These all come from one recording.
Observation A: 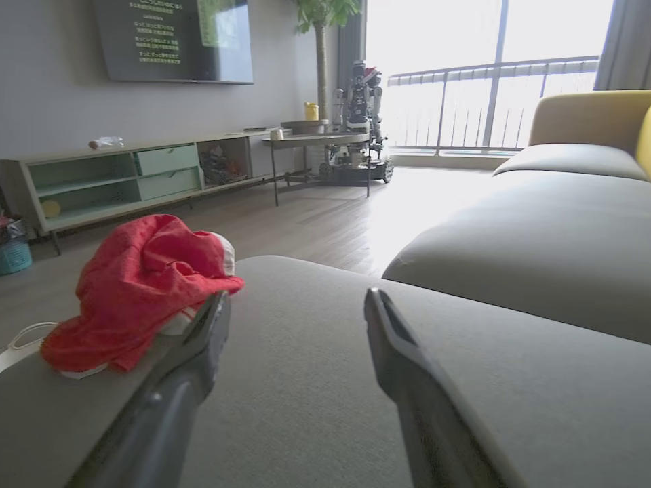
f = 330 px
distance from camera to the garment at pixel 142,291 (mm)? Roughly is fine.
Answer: ~316 mm
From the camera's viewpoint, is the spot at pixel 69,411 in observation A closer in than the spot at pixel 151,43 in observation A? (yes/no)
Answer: Yes
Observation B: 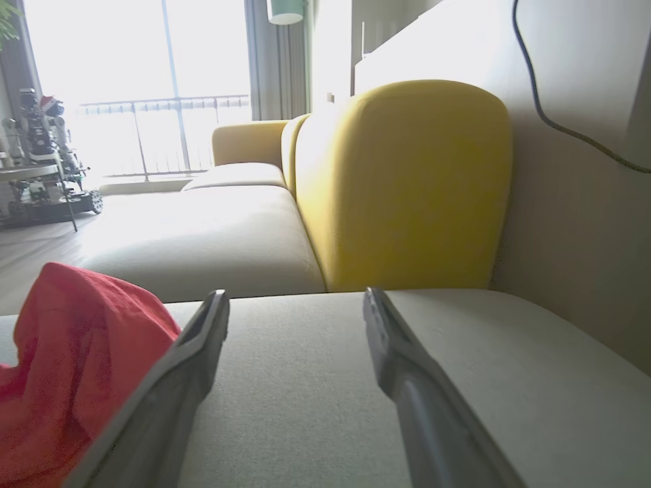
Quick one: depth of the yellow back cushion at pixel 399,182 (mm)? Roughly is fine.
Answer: ~586 mm
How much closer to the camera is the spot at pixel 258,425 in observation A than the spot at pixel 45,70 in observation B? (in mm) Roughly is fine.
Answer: 3041 mm
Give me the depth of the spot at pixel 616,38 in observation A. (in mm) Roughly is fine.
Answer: ~2812 mm
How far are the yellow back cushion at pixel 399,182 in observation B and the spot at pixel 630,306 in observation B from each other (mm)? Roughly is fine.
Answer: ~368 mm
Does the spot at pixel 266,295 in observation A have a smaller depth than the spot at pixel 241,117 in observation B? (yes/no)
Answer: Yes
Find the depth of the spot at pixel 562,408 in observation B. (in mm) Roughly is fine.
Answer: ~290 mm
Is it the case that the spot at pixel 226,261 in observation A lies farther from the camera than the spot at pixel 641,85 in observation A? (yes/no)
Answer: No
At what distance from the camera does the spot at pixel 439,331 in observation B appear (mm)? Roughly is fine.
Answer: ~401 mm
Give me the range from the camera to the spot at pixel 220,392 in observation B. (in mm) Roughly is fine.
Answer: ~286 mm
